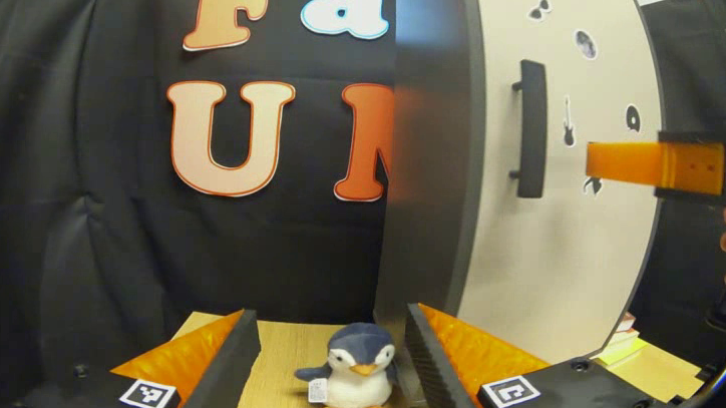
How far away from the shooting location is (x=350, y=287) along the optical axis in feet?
2.670

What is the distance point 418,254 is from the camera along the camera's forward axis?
17.45 inches

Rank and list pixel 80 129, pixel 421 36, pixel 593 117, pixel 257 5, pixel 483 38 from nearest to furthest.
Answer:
pixel 483 38
pixel 593 117
pixel 421 36
pixel 80 129
pixel 257 5

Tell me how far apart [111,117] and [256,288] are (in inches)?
25.79

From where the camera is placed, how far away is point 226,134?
0.706 meters

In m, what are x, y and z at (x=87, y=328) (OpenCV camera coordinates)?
(-0.716, 0.422, 0.564)

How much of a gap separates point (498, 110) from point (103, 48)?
93.3cm

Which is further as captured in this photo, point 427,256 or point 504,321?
point 427,256

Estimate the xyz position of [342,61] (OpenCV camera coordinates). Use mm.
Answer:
(-44, -399, 722)

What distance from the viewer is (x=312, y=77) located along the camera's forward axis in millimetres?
715

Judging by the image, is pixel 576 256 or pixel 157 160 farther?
pixel 157 160

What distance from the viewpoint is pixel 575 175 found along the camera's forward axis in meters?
0.321

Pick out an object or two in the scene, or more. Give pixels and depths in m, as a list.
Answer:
- toy penguin (347, 385): 0.437 m

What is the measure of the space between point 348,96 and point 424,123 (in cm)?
34.0

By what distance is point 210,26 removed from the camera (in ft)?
2.137

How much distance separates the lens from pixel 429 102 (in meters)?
0.417

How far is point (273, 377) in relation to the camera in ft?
1.826

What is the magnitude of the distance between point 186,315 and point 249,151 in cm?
62.0
